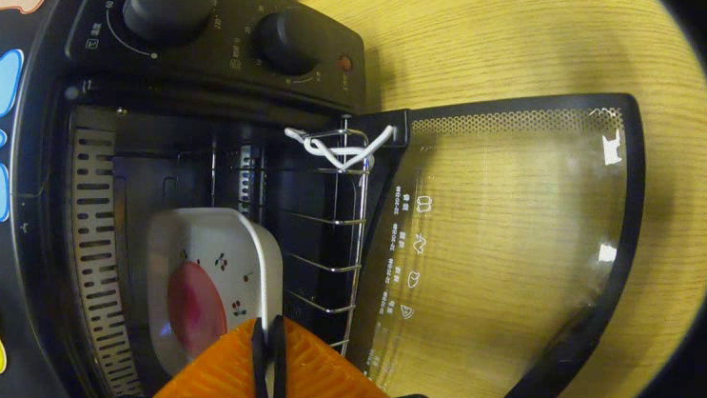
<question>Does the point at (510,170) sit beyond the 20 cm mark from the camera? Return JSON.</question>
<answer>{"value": false}</answer>
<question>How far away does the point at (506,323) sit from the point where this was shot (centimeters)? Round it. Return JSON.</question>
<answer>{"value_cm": 14}</answer>
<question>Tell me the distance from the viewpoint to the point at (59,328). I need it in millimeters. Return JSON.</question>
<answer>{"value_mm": 75}</answer>
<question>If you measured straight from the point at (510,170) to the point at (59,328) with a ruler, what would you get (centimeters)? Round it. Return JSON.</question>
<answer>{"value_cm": 23}</answer>
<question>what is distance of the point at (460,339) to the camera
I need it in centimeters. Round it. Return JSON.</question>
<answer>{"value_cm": 16}</answer>
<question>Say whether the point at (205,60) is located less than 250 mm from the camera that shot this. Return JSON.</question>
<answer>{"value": true}</answer>
